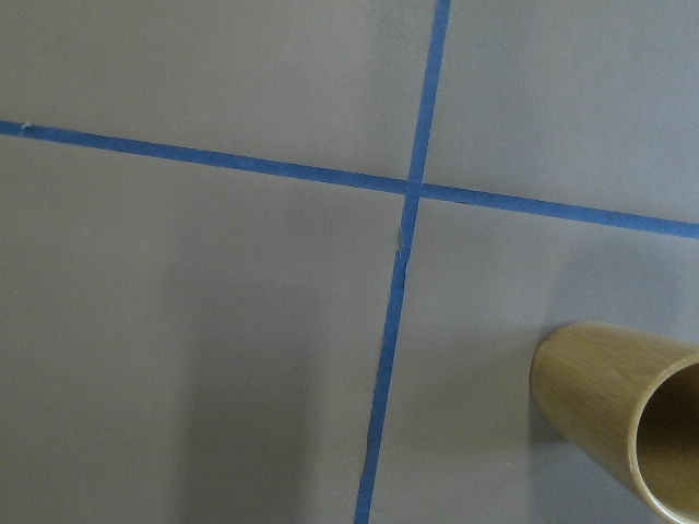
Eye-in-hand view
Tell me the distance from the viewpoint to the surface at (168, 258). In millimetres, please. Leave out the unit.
360
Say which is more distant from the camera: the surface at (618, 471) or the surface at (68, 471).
surface at (68, 471)
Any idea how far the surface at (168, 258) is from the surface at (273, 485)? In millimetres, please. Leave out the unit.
176
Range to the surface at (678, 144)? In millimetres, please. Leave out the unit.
354
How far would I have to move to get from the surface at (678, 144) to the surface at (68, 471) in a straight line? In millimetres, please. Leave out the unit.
489
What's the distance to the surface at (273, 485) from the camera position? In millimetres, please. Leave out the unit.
354
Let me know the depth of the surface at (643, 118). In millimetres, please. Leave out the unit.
355
